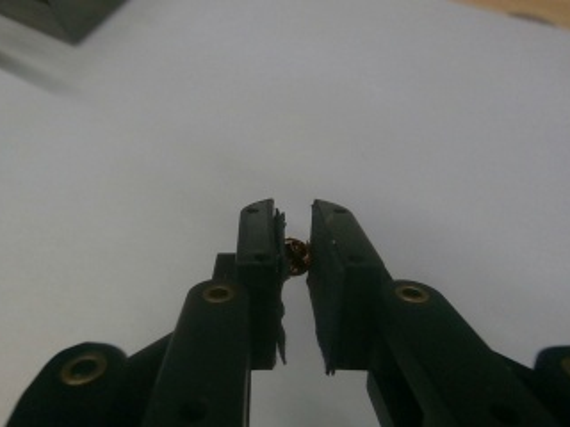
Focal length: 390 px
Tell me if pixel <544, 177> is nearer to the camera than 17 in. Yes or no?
Yes
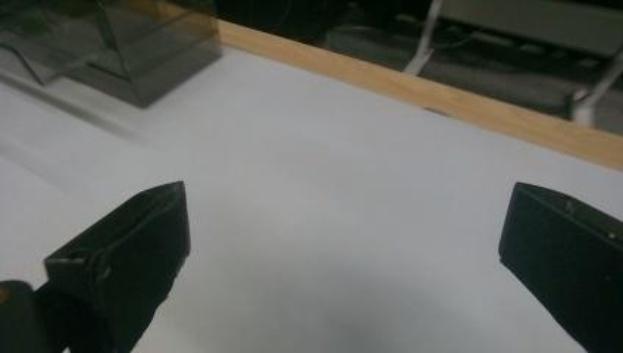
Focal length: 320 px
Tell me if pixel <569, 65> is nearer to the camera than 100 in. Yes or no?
Yes
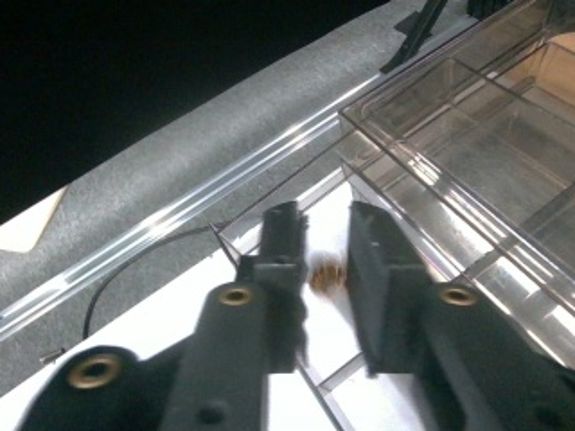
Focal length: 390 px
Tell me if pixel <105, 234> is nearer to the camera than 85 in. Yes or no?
Yes
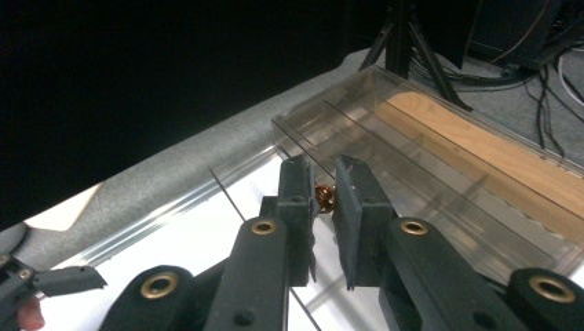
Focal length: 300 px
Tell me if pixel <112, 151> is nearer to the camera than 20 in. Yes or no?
No
